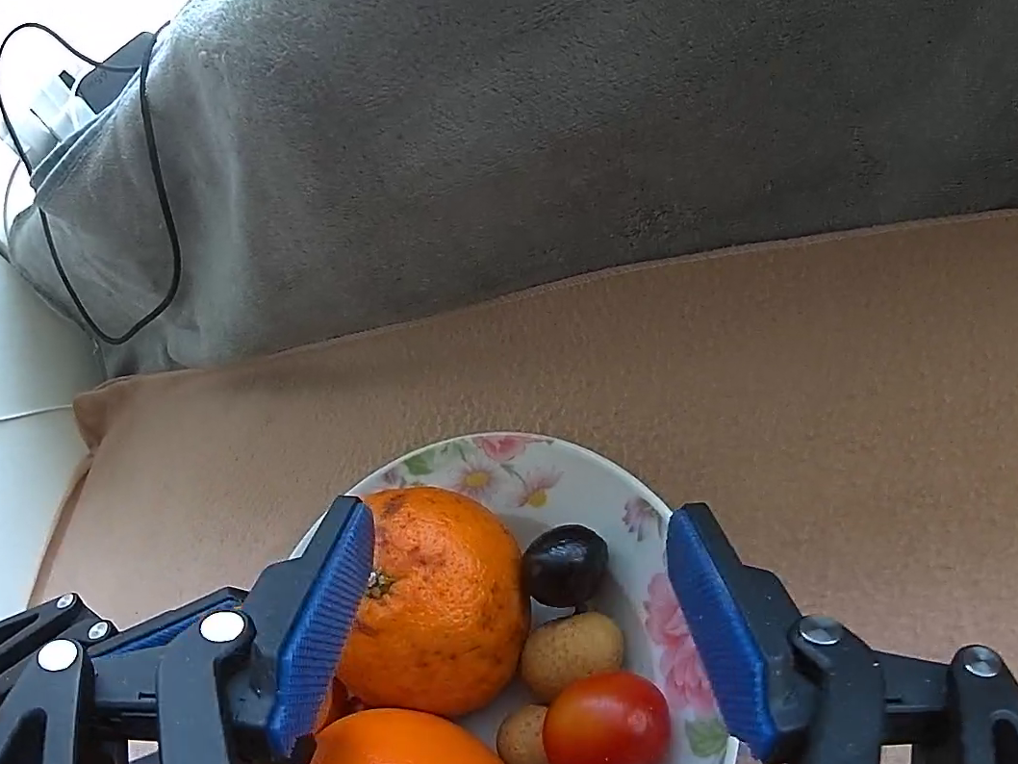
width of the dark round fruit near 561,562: 0.023 m.
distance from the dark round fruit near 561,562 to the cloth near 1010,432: 0.140 m.
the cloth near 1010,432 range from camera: 0.129 m.
